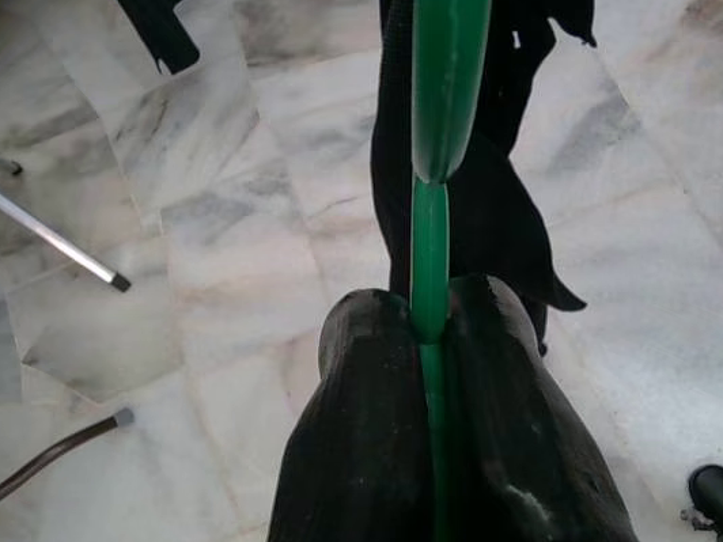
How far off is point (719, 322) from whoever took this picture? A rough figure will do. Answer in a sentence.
The depth is 766 millimetres.

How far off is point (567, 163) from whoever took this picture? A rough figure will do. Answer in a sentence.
The depth is 929 millimetres.

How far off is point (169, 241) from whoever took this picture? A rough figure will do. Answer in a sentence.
The depth is 1003 millimetres.

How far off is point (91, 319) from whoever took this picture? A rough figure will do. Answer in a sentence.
The depth is 978 millimetres.

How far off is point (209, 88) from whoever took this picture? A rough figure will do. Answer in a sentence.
The depth is 1126 millimetres.

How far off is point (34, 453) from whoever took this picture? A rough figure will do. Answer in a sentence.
The depth is 910 millimetres.

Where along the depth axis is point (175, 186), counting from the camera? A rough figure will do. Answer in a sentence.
Point (175, 186) sits about 1048 millimetres away.

